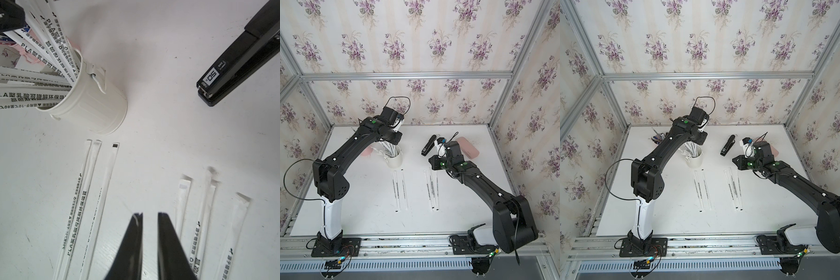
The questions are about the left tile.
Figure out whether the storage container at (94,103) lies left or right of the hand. left
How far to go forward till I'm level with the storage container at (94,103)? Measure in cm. 17
